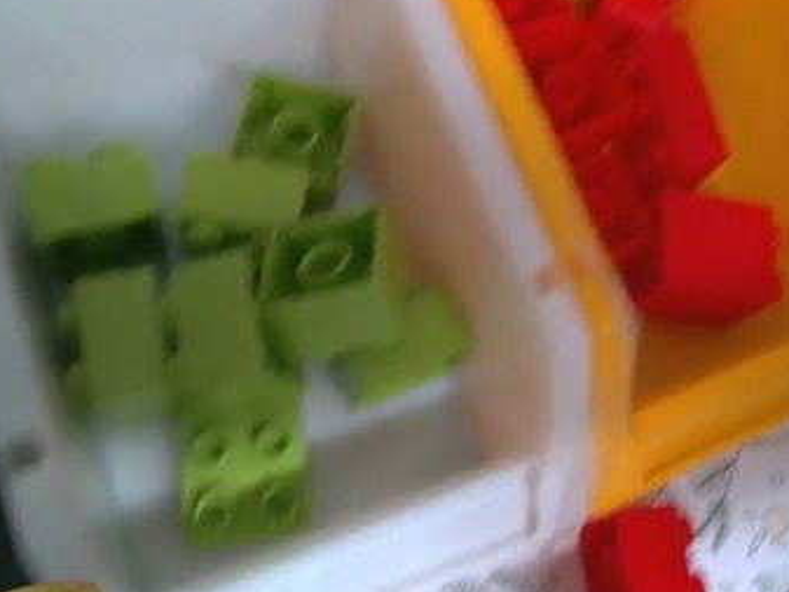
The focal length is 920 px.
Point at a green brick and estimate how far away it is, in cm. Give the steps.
Location: (335, 284)
Edges: (263, 299), (405, 272)
Size in the image = sqrt((405 - 263)**2 + (299 - 272)**2) = 145 px
Physical size ~ 3.7 cm
Distance = focal length * physical size / size in the image = 920 * 3.7 / 145 = 23.5 cm
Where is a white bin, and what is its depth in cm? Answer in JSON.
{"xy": [59, 19], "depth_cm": 23.1}
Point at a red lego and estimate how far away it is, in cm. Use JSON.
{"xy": [642, 581], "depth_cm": 24.0}
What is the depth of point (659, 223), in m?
0.276
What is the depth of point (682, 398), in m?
0.244
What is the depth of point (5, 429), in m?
0.168
